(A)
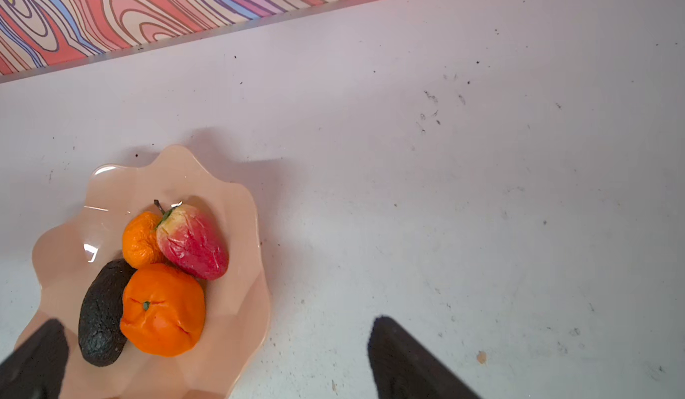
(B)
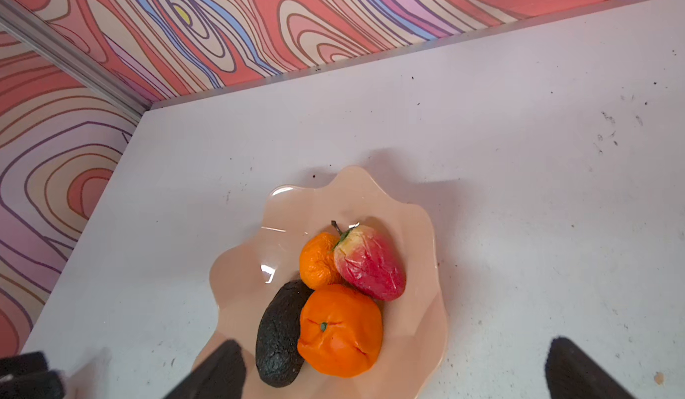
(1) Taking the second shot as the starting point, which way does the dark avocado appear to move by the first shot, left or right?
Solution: left
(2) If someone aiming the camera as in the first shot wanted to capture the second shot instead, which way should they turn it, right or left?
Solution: left
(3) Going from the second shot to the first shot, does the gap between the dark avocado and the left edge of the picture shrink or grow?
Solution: shrink
